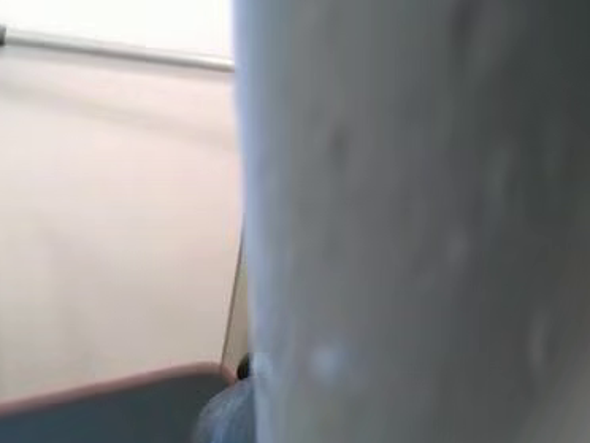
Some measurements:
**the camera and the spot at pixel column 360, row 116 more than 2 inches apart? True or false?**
True

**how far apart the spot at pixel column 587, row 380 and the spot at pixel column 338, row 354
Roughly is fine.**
~1 inch

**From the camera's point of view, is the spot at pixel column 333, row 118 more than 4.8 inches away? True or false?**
False

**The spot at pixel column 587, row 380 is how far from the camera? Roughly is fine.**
It's roughly 3 inches from the lens.

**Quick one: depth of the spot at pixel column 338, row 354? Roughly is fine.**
Roughly 3 inches from the viewpoint.

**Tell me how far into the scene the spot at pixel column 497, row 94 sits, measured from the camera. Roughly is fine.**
Depth: 2 inches.

